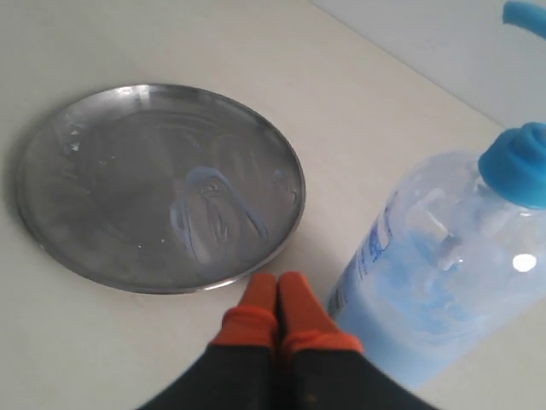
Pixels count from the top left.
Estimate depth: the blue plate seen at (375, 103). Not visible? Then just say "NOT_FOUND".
NOT_FOUND
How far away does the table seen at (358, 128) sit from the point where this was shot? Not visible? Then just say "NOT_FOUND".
0.515 metres.
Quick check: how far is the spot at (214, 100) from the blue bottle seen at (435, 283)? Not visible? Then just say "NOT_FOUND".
0.333 metres.
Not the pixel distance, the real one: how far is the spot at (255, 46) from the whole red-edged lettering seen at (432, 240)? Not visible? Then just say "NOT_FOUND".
NOT_FOUND
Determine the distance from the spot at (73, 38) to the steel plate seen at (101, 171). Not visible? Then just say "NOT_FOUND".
0.216 metres.
